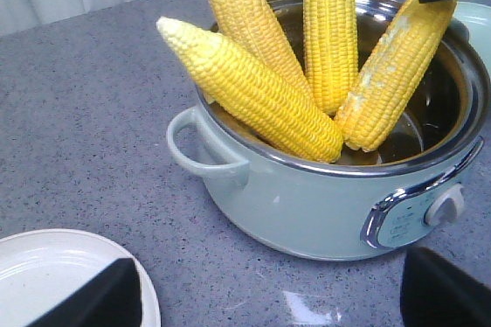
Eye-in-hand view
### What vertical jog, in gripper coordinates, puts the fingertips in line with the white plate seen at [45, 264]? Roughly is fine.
down 0.14 m

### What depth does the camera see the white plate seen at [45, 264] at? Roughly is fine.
0.37 m

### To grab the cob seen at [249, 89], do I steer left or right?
left

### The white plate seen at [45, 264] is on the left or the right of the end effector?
left

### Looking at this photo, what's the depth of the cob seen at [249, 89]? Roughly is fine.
0.31 m

